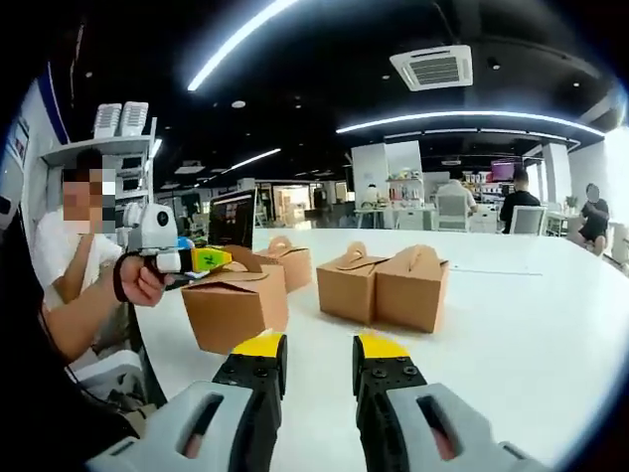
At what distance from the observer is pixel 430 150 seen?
4.632 m

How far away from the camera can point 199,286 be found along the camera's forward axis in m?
0.195

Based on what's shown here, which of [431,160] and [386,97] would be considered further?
[431,160]

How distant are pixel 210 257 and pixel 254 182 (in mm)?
5147

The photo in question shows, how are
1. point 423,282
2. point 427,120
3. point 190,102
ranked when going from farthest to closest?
point 427,120, point 190,102, point 423,282

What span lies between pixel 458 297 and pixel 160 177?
253.78 inches

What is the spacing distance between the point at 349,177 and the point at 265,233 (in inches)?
167.29

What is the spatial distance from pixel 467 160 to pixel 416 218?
3.353 meters

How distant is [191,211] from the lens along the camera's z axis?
4.823 metres

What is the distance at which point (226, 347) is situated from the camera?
0.644 feet

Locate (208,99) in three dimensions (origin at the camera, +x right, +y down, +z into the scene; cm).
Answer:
(-163.2, -207.2, 236.2)

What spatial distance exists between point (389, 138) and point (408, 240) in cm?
468.8

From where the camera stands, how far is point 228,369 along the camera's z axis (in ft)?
0.212

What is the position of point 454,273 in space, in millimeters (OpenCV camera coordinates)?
(338, 91, 415)

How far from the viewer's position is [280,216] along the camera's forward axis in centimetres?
493.8

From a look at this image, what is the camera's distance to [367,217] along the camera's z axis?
162.88 inches

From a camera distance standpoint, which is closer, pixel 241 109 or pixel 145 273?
pixel 145 273

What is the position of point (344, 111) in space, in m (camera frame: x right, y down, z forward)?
(0.529, -2.261, 3.275)

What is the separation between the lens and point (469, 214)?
222.2cm

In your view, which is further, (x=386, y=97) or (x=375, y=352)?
(x=386, y=97)

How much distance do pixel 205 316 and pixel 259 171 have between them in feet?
17.206

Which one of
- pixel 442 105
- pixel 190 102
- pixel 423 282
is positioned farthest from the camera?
pixel 442 105

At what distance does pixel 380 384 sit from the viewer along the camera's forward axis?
0.202 ft
